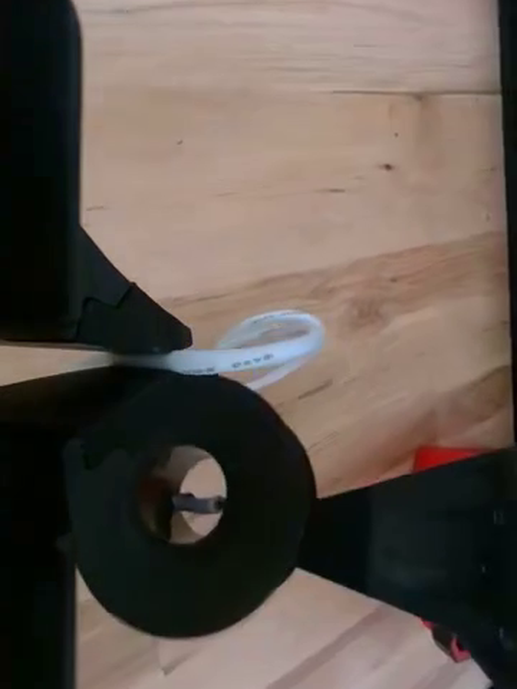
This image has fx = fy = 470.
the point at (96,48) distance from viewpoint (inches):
7
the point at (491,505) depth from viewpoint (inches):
5
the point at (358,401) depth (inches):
11
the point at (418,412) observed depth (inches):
12
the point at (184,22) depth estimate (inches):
7
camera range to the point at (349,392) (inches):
10
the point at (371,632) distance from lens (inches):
12
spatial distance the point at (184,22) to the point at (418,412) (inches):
10
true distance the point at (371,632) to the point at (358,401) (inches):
6
